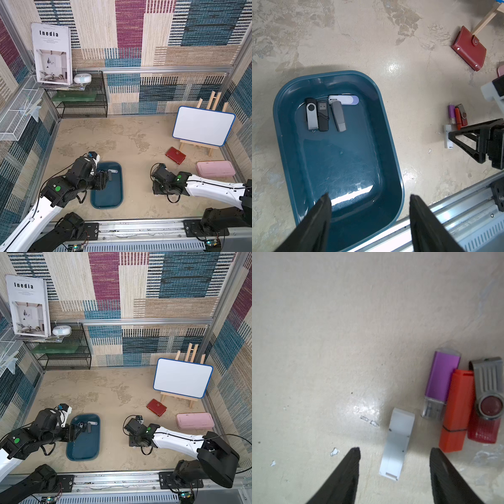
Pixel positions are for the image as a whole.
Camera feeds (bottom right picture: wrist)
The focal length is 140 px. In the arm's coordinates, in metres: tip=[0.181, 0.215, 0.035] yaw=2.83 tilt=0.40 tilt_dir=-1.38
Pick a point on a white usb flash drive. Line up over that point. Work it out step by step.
White usb flash drive: pixel (397, 443)
Spot straight below the gripper: (400, 441)
Error right in the picture ≈ -0.002 m
Error up in the picture ≈ -0.003 m
Picture right, in the arm's axes = (cos(yaw), sin(yaw)) = (cos(2.83), sin(2.83)) = (-0.952, 0.307)
Picture up, in the arm's axes = (-sin(yaw), cos(yaw)) = (-0.307, -0.952)
Move = error right × picture right + error up × picture up = -0.002 × (-0.952, 0.307) + (-0.003) × (-0.307, -0.952) = (0.003, 0.002) m
New position = tip + move = (0.181, 0.215) + (0.003, 0.002) = (0.184, 0.217) m
Distance to move = √(0.003² + 0.002²) = 0.004 m
Lined up before the move (within 0.02 m)? 0.004 < 0.02, so yes
